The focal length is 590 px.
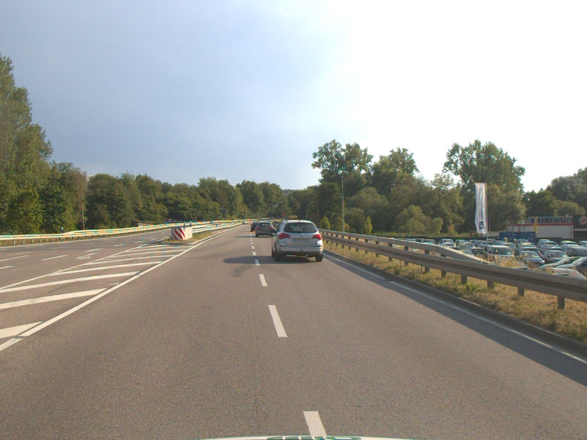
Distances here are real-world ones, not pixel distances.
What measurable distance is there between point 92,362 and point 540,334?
19.1 ft

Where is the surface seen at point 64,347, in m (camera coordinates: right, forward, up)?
(-2.72, 6.97, -1.44)

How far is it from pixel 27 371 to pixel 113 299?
17.8ft

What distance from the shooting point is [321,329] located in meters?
8.35

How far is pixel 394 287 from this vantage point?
1384 cm

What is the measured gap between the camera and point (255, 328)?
8481mm

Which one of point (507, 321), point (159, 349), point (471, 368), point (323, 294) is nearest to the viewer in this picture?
point (471, 368)

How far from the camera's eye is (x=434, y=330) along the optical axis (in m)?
8.43

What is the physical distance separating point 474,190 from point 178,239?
989 inches

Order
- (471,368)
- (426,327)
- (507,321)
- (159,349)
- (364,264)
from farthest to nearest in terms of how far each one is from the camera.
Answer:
(364,264) > (507,321) > (426,327) > (159,349) > (471,368)

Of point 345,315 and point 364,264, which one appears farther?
point 364,264

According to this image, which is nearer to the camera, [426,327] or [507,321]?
[426,327]

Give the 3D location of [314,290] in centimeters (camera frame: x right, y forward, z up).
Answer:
(45, 1293, -148)

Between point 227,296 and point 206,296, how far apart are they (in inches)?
16.7

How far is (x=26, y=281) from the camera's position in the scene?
49.4 feet

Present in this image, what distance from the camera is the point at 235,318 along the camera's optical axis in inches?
368

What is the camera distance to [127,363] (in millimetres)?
6303

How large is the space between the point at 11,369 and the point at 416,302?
7.48 metres

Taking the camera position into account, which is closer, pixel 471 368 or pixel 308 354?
pixel 471 368

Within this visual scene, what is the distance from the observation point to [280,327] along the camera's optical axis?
27.9ft

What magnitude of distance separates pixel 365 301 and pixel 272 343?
14.1 ft

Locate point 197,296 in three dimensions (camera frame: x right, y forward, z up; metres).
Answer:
(-1.93, 11.86, -1.46)

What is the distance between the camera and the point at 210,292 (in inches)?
495
